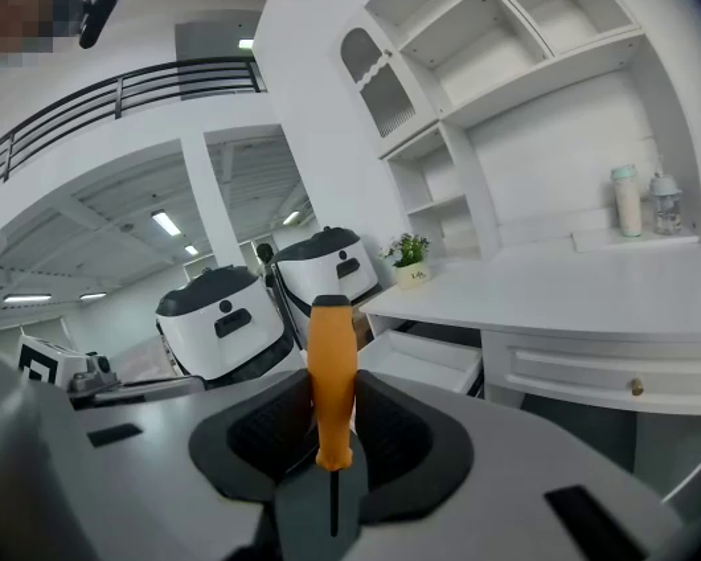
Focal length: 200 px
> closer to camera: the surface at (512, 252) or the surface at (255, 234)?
surface at (512, 252)
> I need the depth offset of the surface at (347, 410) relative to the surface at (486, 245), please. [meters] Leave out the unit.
-0.52
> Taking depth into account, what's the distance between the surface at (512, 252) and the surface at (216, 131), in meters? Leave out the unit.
2.28
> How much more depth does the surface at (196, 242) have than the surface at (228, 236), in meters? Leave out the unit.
2.27
